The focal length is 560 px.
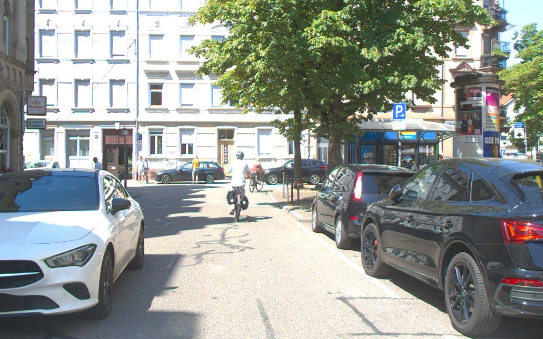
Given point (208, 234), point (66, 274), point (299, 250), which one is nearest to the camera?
point (66, 274)

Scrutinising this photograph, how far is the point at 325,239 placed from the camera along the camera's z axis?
12.2 m

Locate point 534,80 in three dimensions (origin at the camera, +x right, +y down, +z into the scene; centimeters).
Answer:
(1270, -413, 2735)

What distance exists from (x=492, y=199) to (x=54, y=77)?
41777mm

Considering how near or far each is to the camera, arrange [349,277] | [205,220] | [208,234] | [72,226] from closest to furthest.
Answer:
[72,226]
[349,277]
[208,234]
[205,220]

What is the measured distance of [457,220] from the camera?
553 cm

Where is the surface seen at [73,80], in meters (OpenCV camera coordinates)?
(-15.06, -6.48, 42.22)

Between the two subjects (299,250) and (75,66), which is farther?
(75,66)

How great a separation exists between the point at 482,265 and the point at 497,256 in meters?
0.31

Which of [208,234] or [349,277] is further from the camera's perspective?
[208,234]

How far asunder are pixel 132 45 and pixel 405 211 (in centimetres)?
3889

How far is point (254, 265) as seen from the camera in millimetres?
8700

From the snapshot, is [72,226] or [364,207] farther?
[364,207]

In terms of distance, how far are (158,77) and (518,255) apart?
4032cm

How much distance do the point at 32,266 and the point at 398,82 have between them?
13611mm

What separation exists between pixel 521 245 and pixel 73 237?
12.6 feet

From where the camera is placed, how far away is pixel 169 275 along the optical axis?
7.77 m

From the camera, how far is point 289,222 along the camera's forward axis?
612 inches

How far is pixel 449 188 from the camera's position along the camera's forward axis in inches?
240

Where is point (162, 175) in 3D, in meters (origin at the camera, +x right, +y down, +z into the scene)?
(-7.44, 0.36, 38.26)

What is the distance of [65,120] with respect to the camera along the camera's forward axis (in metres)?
42.1

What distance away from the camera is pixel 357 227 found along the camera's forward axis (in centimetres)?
1037

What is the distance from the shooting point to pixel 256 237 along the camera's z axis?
11.9m
